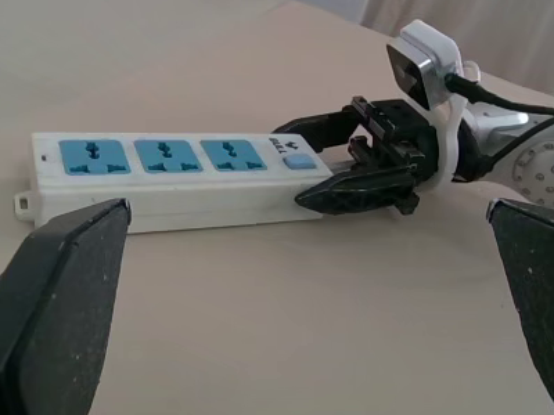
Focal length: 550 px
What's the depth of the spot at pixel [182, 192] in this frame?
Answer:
From the lens, the spot at pixel [182, 192] is about 0.294 m away.
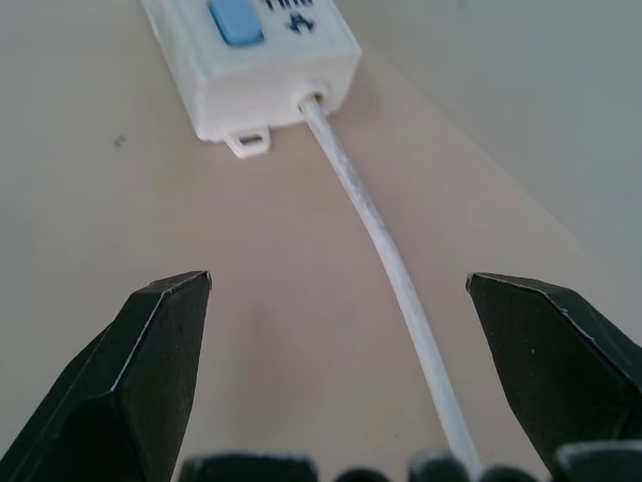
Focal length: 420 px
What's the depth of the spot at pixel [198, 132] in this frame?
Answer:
From the lens, the spot at pixel [198, 132] is about 0.158 m away.
